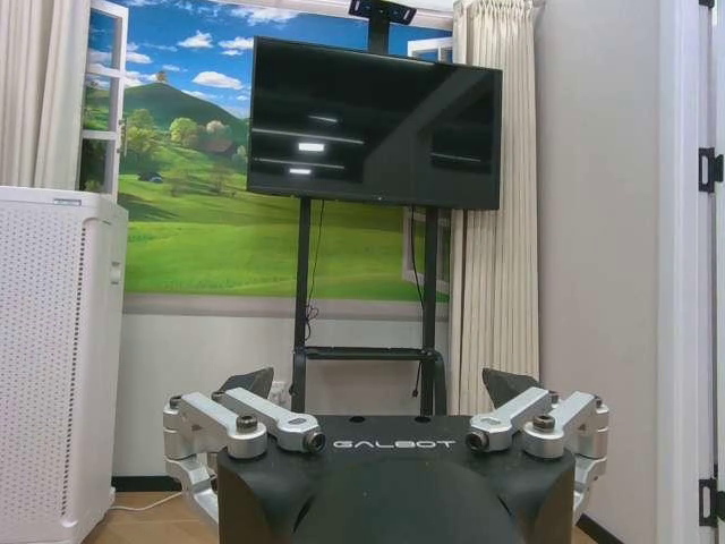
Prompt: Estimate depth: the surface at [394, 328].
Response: About 1881 millimeters

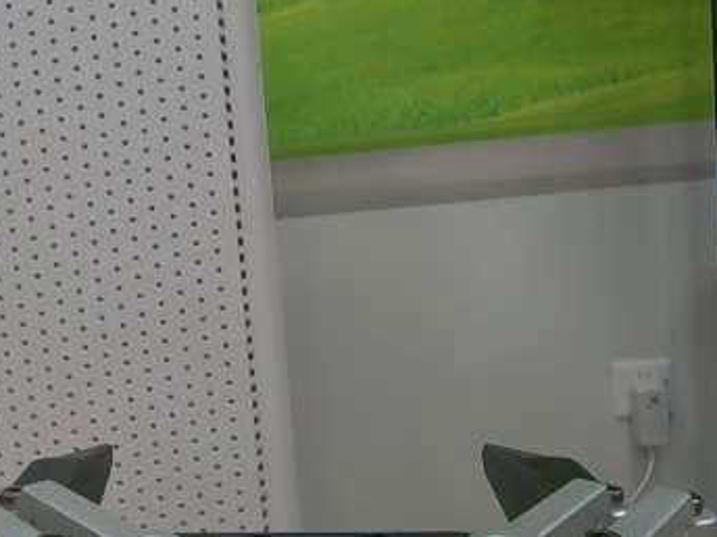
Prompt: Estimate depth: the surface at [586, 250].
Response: About 1247 millimeters

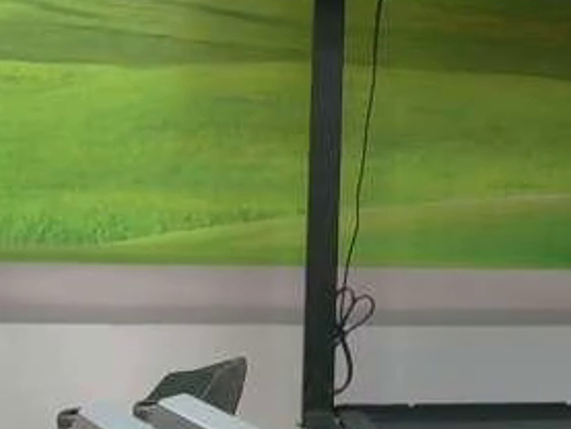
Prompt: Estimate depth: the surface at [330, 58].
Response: About 1069 millimeters

